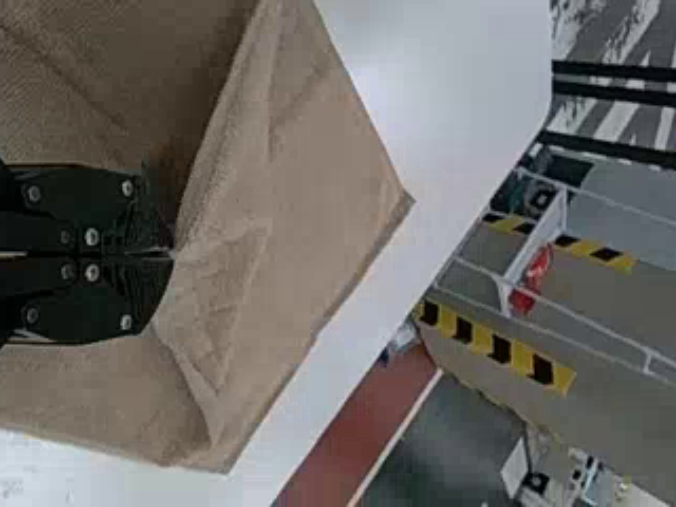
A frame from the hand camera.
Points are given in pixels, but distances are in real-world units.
The distance of pixel (594, 444) from pixel (465, 100) is about 225 centimeters.
Measured from the camera, pixel (527, 470) is 701 centimeters away.
The z-distance from the camera to pixel (465, 100) is 51 centimeters.
From the lens, pixel (594, 444) is about 218 centimeters away.
Of pixel (434, 368) and pixel (592, 224), the one sitting further away is pixel (434, 368).
Checking pixel (100, 113) against pixel (579, 239), the farther from the camera turns out to be pixel (579, 239).
Going straight from pixel (592, 224) to pixel (527, 470) covers 609 centimeters.
